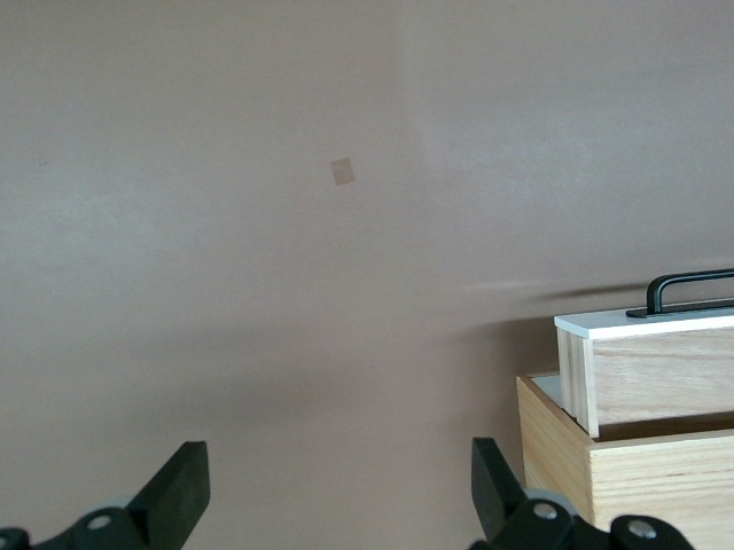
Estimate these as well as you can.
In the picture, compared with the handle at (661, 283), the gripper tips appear lower.
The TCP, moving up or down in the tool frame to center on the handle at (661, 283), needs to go 39 mm up.
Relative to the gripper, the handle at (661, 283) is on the right.
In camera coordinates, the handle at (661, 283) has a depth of 392 mm.
